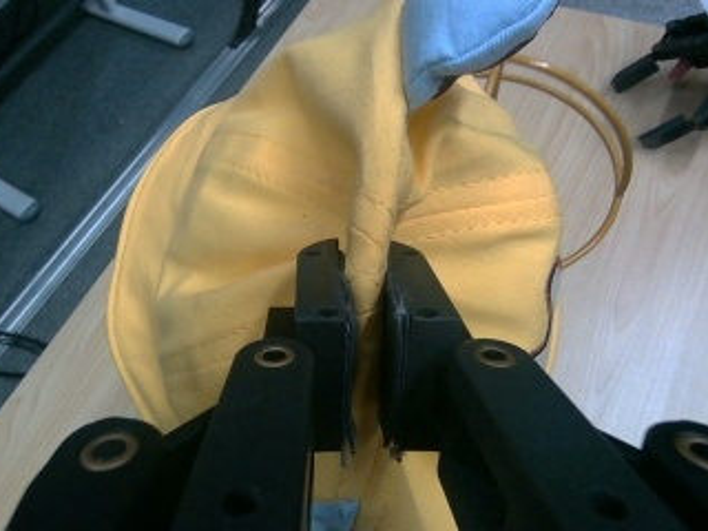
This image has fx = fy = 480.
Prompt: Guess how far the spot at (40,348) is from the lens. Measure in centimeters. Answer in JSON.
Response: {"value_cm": 108.1}

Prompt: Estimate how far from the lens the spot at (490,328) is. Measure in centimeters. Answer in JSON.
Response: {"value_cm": 14.1}

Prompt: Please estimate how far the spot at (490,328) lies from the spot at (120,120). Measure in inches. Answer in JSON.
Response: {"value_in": 59.3}

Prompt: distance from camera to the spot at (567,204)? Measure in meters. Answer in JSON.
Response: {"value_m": 0.486}

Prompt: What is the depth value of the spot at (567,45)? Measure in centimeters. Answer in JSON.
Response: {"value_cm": 57.4}

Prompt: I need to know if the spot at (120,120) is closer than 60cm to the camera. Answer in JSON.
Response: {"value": false}

